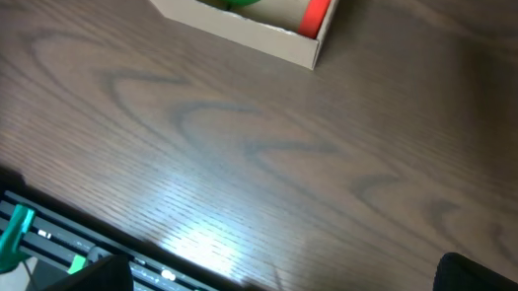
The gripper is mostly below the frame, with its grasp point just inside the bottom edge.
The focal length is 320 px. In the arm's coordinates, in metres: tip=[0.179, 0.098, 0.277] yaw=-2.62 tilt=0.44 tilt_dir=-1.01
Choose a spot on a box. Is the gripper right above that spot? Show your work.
Box: at (259, 25)
Spot straight below the gripper: (287, 192)
Offset right in the image ≈ -0.025 m
Offset up in the image ≈ 0.160 m
Image right, in the arm's axes = (cos(yaw), sin(yaw)) = (cos(-2.62), sin(-2.62)) = (-0.867, -0.498)
Image up, in the arm's axes = (-sin(yaw), cos(yaw)) = (0.498, -0.867)
Move = offset right · image right + offset up · image up = -0.025 · (-0.867, -0.498) + 0.160 · (0.498, -0.867) = (0.101, -0.126) m
Goal = tip + move = (0.179, 0.098) + (0.101, -0.126) = (0.280, -0.028) m
Distance to move = √(0.101² + (-0.126)²) = 0.161 m
Lined up (within 0.02 m)? 0.161 ≥ 0.02, so no
